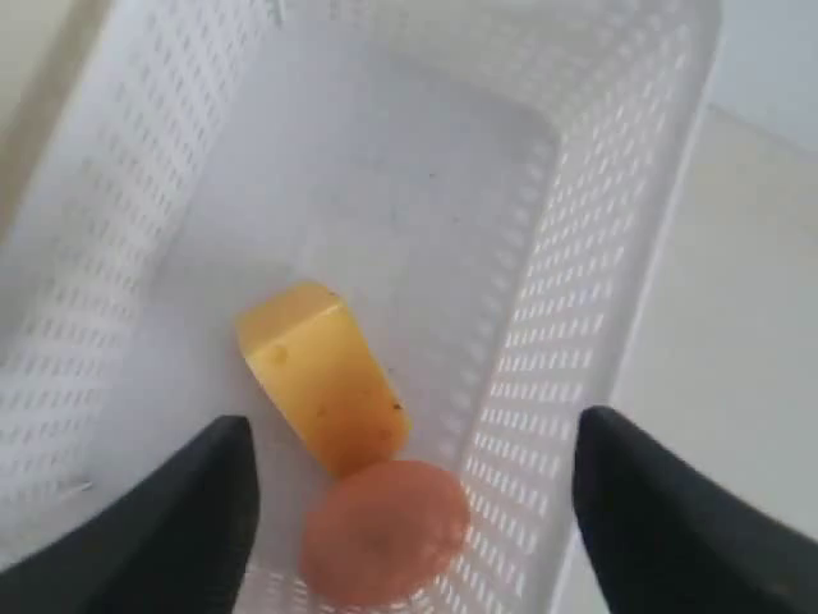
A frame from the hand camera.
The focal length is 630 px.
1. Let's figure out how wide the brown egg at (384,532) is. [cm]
about 3.8 cm
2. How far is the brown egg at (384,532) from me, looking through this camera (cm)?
about 18.9 cm
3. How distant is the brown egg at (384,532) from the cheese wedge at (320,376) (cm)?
about 5.0 cm
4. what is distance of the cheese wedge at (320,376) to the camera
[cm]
about 19.4 cm
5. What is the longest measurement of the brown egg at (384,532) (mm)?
about 55 mm
